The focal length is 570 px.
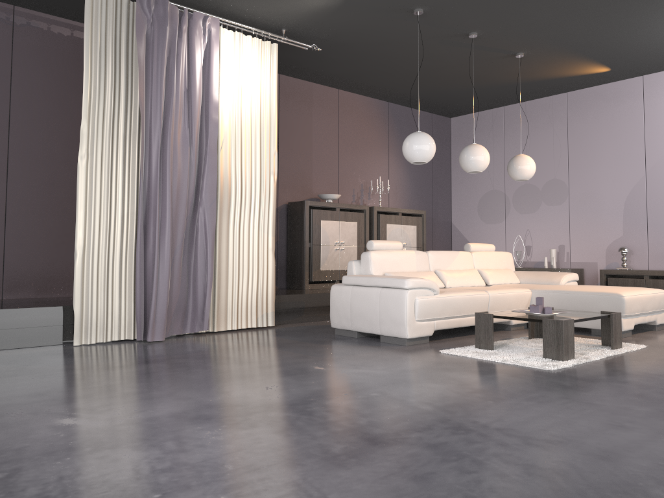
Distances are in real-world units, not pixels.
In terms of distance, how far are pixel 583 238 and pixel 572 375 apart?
15.8 feet

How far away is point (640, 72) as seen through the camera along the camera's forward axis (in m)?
7.12

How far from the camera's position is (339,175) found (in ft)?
25.8

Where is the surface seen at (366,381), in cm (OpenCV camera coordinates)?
(19, 90, 323)

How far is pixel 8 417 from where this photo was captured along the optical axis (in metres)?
2.48

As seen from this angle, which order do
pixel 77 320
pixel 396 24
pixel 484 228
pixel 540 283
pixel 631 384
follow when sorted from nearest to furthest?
pixel 631 384 < pixel 77 320 < pixel 396 24 < pixel 540 283 < pixel 484 228

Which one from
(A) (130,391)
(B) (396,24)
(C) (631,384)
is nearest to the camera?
(A) (130,391)

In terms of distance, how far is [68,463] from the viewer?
1931mm

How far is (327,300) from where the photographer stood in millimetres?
6306

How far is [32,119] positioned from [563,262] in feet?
22.0

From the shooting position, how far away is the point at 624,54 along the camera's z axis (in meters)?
6.51

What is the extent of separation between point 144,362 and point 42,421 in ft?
4.41

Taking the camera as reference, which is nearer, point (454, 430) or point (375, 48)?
point (454, 430)

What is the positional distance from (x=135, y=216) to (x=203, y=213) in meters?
0.58

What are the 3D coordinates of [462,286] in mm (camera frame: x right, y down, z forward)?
(1303, 658, 5756)

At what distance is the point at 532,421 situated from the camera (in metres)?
2.46

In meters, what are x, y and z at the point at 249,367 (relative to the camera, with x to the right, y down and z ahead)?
(-0.52, 0.93, 3.62)

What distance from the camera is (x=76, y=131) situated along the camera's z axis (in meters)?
5.62

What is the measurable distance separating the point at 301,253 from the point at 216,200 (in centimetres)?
190

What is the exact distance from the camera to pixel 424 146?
5.14 meters

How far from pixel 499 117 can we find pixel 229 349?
20.2 feet

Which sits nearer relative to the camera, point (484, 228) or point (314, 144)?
point (314, 144)

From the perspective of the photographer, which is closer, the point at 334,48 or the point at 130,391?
the point at 130,391
